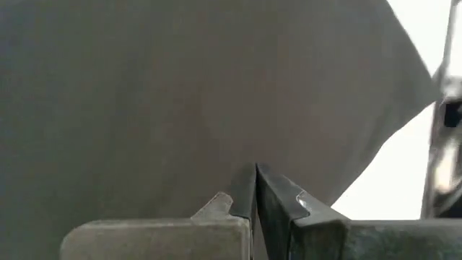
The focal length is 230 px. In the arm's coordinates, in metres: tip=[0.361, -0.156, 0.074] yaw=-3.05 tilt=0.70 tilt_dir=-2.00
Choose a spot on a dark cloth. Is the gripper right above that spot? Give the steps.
Dark cloth: pixel (180, 94)
Spot straight below the gripper: (211, 179)
Offset right in the picture ≈ -0.026 m
Offset up in the picture ≈ 0.061 m
Picture right, in the arm's axes = (cos(yaw), sin(yaw)) = (cos(-3.05), sin(-3.05)) = (-0.996, -0.091)
Picture up, in the arm's axes = (-sin(yaw), cos(yaw)) = (0.091, -0.996)
Move = offset right × picture right + offset up × picture up = -0.026 × (-0.996, -0.091) + 0.061 × (0.091, -0.996) = (0.031, -0.058) m
New position = tip + move = (0.361, -0.156) + (0.031, -0.058) = (0.392, -0.214) m
Distance to move = √(0.031² + (-0.058)²) = 0.066 m
Lined up (within 0.02 m)? 0.066 ≥ 0.02, so no
